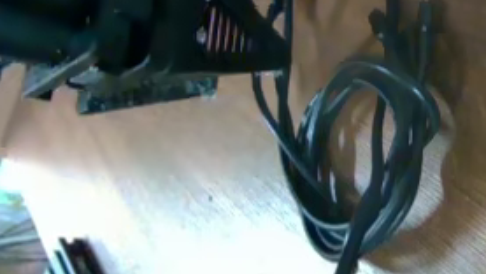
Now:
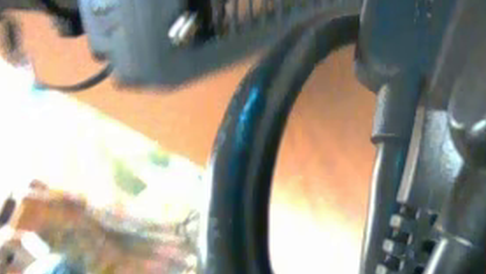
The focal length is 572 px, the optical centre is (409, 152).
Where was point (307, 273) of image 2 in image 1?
[117, 227]
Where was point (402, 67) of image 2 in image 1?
moved
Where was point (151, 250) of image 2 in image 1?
[18, 255]
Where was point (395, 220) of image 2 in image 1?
moved
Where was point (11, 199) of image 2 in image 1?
out of view
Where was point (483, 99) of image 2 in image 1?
moved
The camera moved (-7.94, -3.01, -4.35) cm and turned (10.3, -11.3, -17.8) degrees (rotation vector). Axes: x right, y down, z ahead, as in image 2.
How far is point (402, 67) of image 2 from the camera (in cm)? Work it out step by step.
In image 1: it moved, so can't triangulate
Depth by eye ≈ 9.8 cm
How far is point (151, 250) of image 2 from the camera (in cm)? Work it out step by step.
In image 1: (18, 255)
Lens distortion: too large to triangulate
Depth by eye ≈ 261.3 cm
